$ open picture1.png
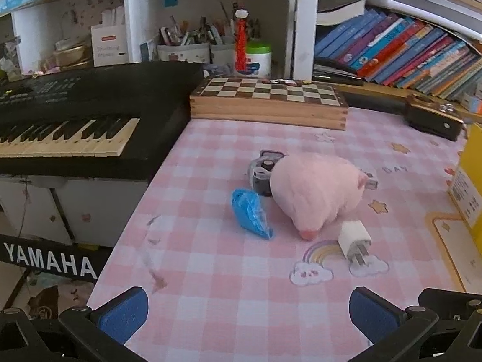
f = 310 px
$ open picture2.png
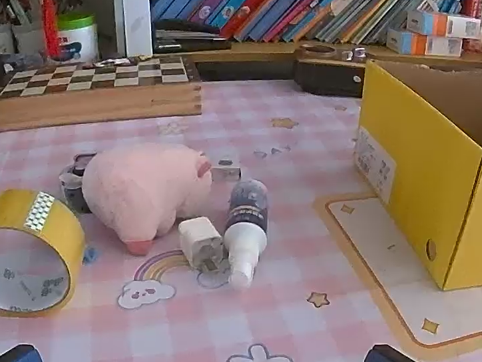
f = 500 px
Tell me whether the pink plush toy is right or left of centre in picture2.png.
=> left
